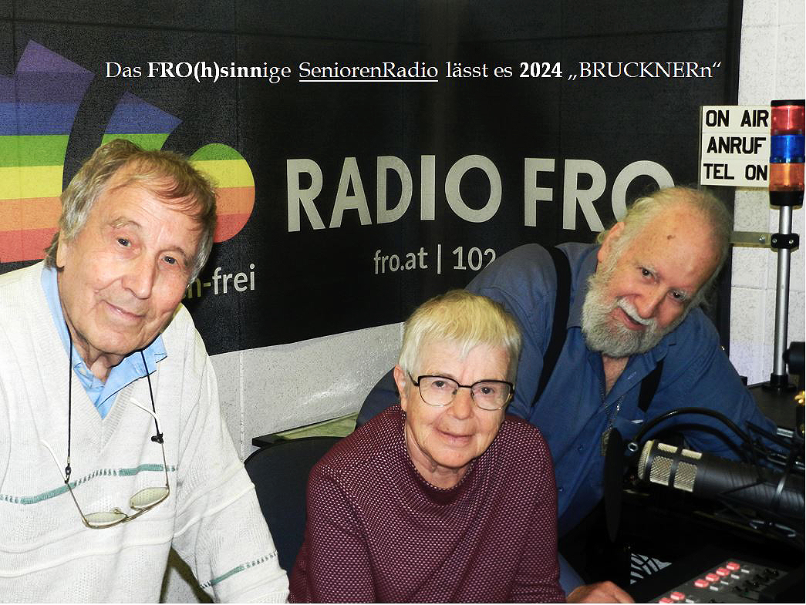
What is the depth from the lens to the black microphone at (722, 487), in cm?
138.4
